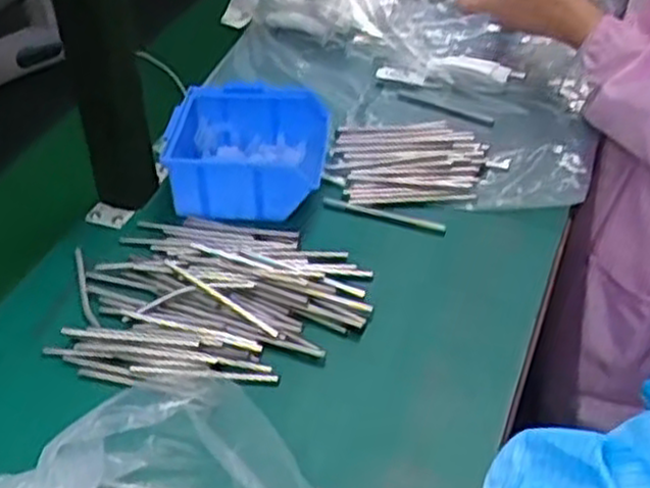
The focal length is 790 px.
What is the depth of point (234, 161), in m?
0.677
